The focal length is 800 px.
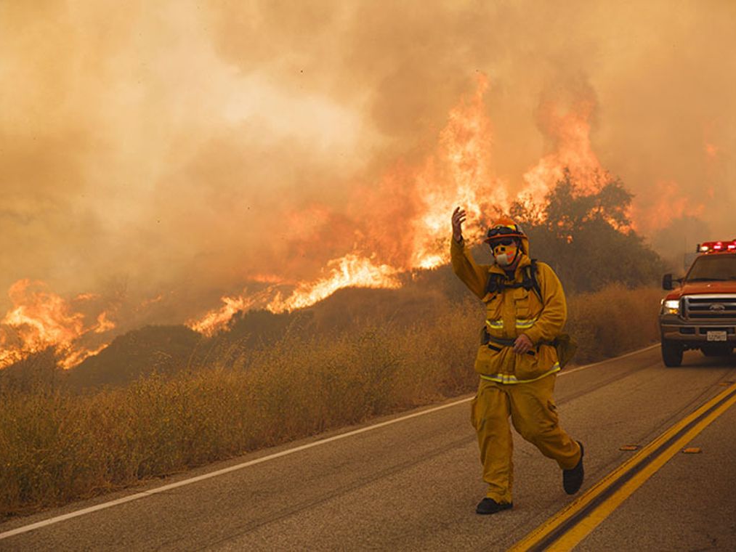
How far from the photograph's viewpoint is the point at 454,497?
20.7 feet

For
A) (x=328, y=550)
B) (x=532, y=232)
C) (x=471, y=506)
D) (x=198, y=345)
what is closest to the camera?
(x=328, y=550)

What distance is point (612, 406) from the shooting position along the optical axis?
1082 centimetres

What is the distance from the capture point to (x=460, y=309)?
63.3ft

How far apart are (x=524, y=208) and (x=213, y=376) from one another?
102 feet

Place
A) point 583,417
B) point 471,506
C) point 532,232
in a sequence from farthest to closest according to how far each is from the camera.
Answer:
point 532,232 > point 583,417 > point 471,506

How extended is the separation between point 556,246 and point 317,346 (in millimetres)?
28920

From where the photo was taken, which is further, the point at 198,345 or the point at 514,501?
the point at 198,345

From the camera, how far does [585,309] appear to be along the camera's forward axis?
20.2m

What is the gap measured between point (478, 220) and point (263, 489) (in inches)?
1334

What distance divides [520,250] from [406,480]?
2347mm

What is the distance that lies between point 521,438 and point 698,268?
9.56 meters

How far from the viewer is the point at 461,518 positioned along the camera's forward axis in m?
5.68

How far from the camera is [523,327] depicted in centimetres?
583

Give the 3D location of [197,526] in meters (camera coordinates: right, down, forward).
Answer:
(-1.25, 1.83, 5.85)

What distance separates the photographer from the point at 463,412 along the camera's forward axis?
36.2ft

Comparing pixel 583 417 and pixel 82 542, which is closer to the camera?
pixel 82 542

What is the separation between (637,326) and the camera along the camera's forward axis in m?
22.3

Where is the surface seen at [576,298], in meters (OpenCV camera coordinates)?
(6.05, 0.66, 23.04)

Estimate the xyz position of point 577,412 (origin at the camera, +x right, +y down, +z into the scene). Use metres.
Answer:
(2.75, 1.79, 10.44)

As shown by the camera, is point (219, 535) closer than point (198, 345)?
Yes

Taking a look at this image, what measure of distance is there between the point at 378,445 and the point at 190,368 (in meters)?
3.40

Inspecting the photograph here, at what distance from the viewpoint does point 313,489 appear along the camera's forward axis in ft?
22.3
